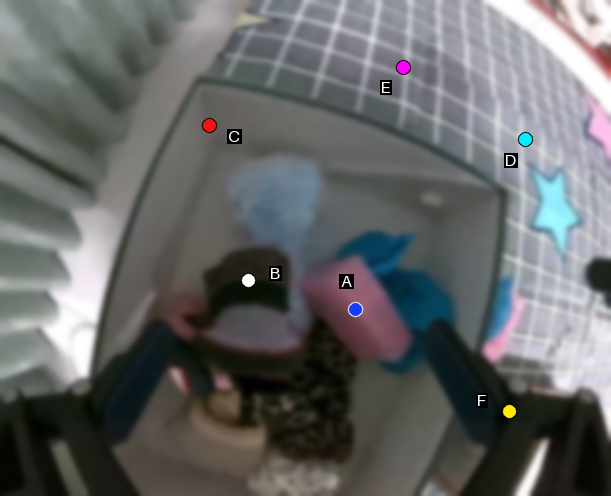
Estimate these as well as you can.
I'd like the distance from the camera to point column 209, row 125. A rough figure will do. Point column 209, row 125 sits about 19 cm away.
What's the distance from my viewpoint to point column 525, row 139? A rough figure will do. That's 28 cm.
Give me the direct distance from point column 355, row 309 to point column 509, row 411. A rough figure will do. Around 11 cm.
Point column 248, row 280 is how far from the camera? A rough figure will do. I'd say 16 cm.
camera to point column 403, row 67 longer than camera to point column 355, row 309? yes
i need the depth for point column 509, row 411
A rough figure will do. Around 6 cm.
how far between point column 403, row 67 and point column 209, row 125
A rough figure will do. About 22 cm apart.
